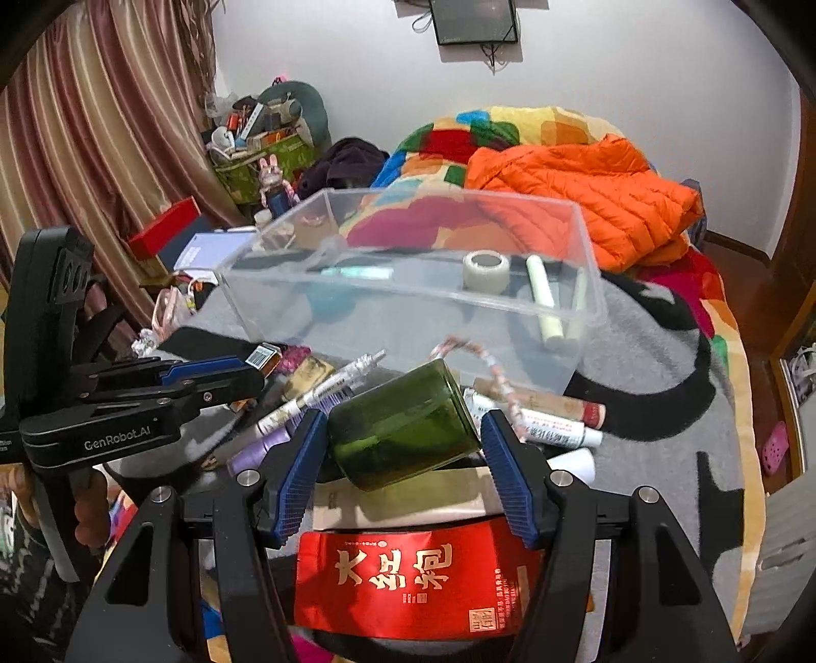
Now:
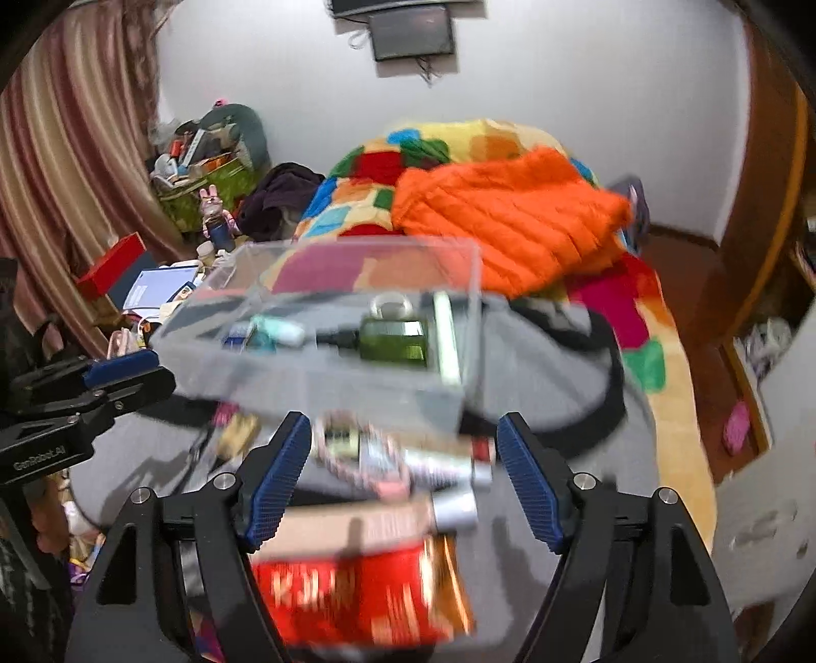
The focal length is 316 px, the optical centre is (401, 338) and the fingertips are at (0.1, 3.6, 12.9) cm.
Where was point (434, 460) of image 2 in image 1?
[545, 418]
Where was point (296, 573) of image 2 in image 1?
[371, 549]
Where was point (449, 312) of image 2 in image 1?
[544, 272]
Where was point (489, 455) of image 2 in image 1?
[599, 421]
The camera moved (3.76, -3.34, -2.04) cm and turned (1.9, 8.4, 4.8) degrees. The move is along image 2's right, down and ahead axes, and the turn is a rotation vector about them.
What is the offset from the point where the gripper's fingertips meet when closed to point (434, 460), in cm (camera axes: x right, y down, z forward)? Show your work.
In image 1: (545, 418)
Lens distortion: too large to triangulate
Depth by eye ≈ 18.4 cm
Right of the camera ≈ 2.0 cm
Down from the camera ≈ 7.5 cm
Offset = (right, down, depth) - fingertips = (2.0, 7.5, 18.4) - (0.1, 3.6, 12.9) = (1.9, 3.9, 5.5) cm
Is that point where the fingertips would close? no
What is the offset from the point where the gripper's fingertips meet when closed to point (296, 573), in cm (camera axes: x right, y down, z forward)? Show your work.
In image 1: (371, 549)
Lens distortion: too large to triangulate
Depth by eye ≈ 13.8 cm
Right of the camera ≈ -6.1 cm
Down from the camera ≈ 13.6 cm
Offset = (right, down, depth) - fingertips = (-6.1, 13.6, 13.8) - (0.1, 3.6, 12.9) = (-6.2, 10.0, 0.9) cm
Is that point where the fingertips would close? no
